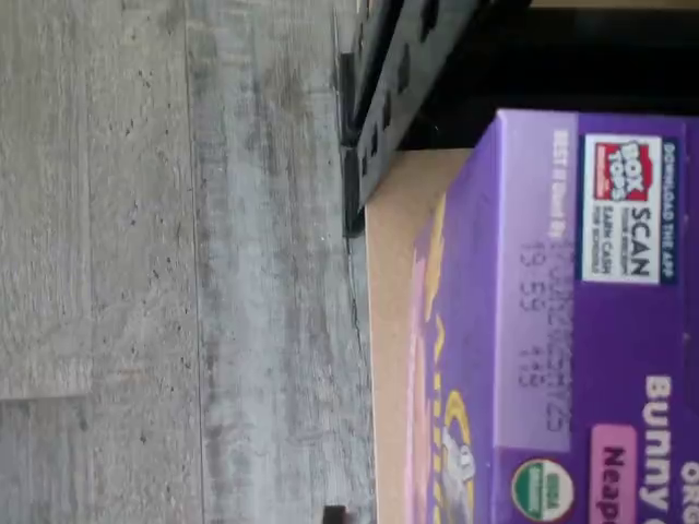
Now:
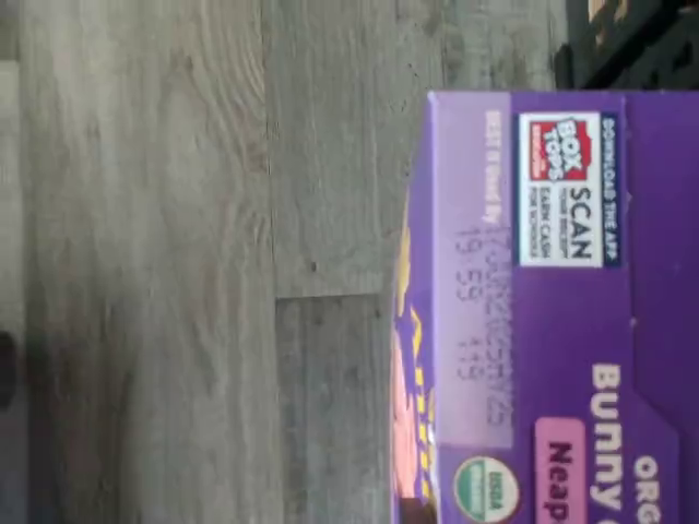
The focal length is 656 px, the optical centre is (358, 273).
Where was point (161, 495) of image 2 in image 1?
out of view
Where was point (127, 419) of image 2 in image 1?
out of view
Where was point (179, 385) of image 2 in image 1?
out of view
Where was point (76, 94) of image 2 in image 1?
out of view
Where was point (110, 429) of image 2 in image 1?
out of view
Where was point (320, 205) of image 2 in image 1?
[1, 265]
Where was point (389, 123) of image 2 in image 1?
[108, 151]
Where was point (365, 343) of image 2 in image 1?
[63, 466]
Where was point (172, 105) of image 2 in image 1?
out of view
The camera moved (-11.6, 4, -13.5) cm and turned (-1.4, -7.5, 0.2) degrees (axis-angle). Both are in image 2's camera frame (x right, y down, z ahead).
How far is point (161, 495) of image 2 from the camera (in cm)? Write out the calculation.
Same point in image 1: out of view, so can't triangulate
Depth by eye ~ 50.6 cm
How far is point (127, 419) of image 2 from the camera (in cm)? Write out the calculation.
Same point in image 1: out of view, so can't triangulate
Depth by eye ~ 51.0 cm
